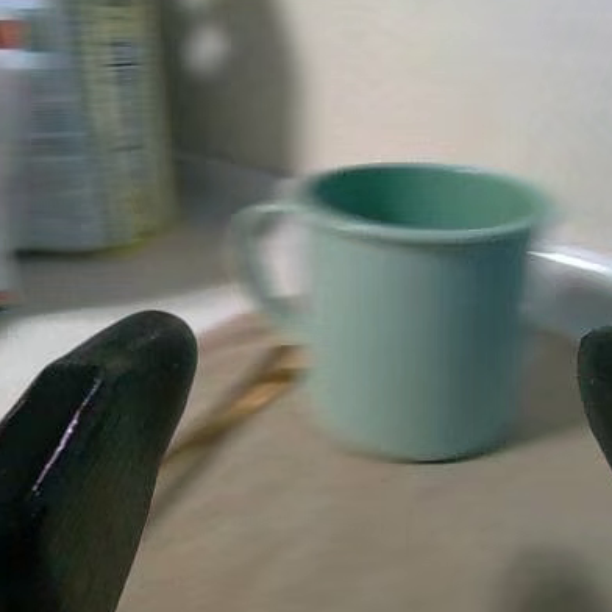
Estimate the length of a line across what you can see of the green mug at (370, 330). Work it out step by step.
Physical size ≈ 11.0 cm
Edges: (351, 446), (399, 165)
Size in the image = √((399 - 351)² + (446 - 165)²) = 285 px
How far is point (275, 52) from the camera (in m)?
0.39
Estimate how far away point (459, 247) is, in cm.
18.1
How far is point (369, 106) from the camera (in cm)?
36.0
